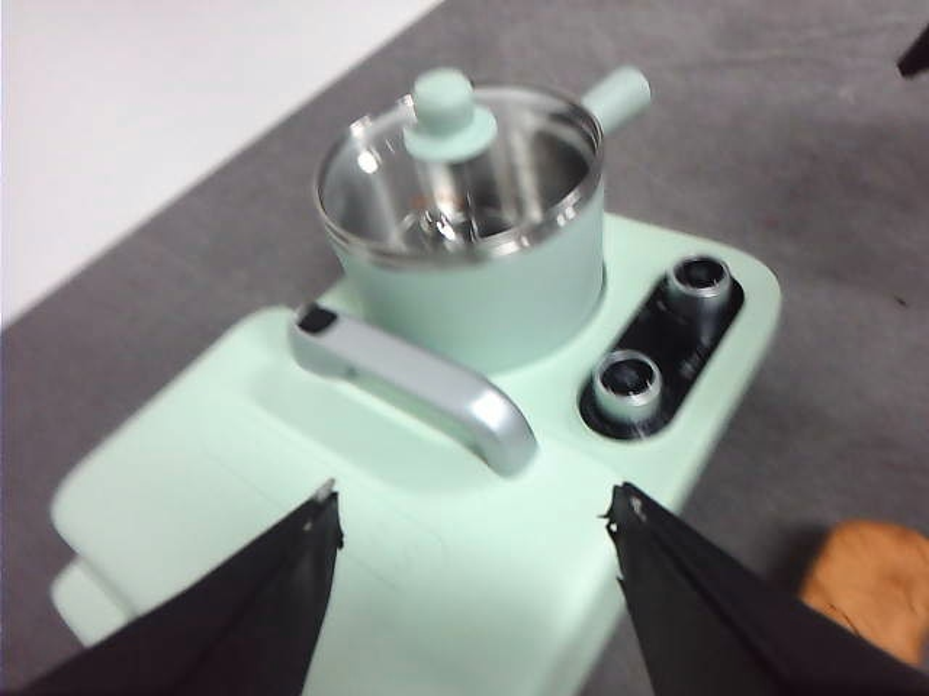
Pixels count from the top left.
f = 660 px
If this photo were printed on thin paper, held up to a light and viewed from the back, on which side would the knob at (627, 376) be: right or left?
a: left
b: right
a

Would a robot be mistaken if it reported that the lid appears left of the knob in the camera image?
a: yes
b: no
b

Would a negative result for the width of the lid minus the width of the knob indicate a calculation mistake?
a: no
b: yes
b

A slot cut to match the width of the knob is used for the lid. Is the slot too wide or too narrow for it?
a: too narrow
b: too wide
a

